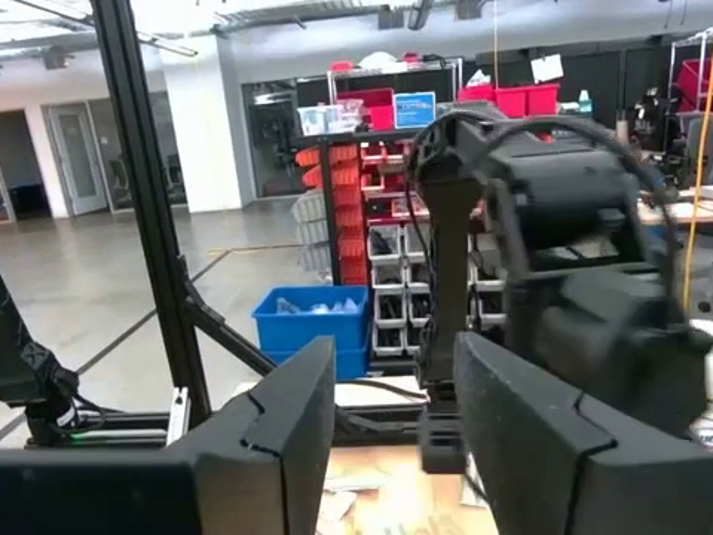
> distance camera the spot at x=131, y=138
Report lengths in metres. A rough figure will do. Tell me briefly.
0.6 m.
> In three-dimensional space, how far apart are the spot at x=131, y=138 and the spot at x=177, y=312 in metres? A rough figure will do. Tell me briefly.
Close to 0.2 m.
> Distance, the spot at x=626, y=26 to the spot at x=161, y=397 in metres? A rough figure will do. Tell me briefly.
4.9 m or so.
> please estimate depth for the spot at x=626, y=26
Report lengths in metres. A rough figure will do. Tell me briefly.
About 4.4 m from the camera.
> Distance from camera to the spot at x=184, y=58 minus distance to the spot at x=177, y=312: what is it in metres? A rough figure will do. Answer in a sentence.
It's 4.7 m deeper.
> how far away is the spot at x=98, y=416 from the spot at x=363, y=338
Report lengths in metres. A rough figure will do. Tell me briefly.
Somewhere around 1.6 m.
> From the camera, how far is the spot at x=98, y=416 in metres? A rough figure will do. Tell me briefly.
0.8 m.
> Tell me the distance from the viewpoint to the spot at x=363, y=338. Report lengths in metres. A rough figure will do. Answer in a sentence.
The spot at x=363, y=338 sits about 2.3 m away.
